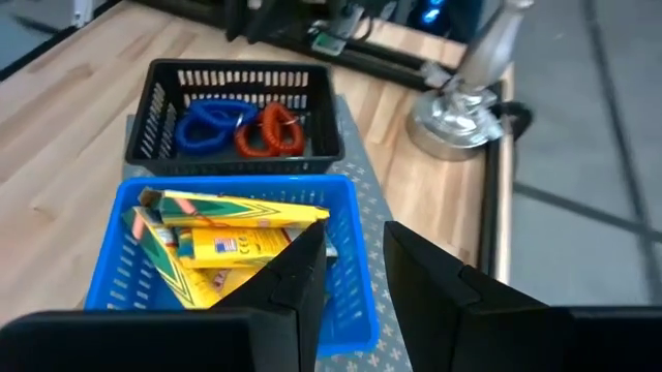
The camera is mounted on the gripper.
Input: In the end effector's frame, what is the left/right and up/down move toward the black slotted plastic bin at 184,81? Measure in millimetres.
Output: It's 144 mm to the left and 36 mm up.
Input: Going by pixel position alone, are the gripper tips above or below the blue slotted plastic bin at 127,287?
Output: The gripper tips appear above the blue slotted plastic bin at 127,287 in the image.
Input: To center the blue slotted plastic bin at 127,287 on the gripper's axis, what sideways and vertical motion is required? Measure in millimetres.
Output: To center the blue slotted plastic bin at 127,287 on the tool axis, the gripper moves 136 mm to the left and 78 mm down.
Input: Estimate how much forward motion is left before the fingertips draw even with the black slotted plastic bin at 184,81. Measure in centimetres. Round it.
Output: Around 23 cm forward.
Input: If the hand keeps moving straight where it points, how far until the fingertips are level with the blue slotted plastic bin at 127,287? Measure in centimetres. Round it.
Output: 8 cm from the fingertips.
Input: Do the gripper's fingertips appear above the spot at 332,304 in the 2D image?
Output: Yes.
